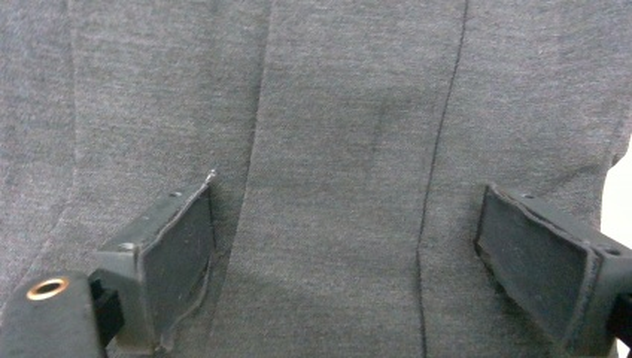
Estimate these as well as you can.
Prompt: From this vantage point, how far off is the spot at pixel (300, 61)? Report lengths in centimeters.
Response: About 10.6cm.

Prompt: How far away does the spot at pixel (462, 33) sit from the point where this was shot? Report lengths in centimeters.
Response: I'd say 11.0cm.

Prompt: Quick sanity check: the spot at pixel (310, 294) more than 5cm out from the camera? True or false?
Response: true

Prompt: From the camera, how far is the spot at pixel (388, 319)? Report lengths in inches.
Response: Estimated at 3.9in.

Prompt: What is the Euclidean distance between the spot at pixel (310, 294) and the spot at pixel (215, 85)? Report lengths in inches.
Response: That's roughly 3.1in.

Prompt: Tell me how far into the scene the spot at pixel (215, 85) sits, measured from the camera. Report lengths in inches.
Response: It's 4.5in away.

